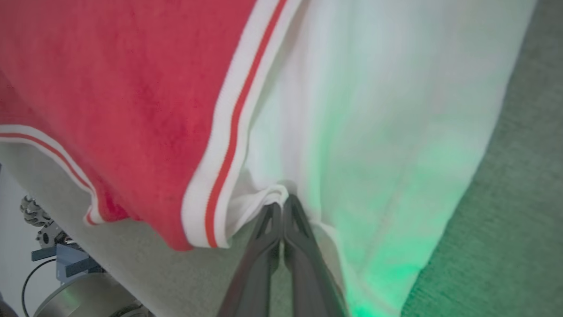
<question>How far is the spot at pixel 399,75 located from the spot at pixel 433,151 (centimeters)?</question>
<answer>Around 4 centimeters, point to point.</answer>
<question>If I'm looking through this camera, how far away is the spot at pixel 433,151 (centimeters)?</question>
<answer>I'd estimate 9 centimeters.</answer>
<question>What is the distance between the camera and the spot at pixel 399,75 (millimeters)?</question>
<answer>About 107 millimeters.</answer>
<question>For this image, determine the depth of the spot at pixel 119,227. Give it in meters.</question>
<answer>0.17 meters from the camera.</answer>
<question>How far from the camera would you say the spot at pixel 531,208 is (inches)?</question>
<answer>Estimated at 4 inches.</answer>
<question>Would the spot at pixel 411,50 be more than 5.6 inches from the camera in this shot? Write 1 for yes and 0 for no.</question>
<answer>0</answer>
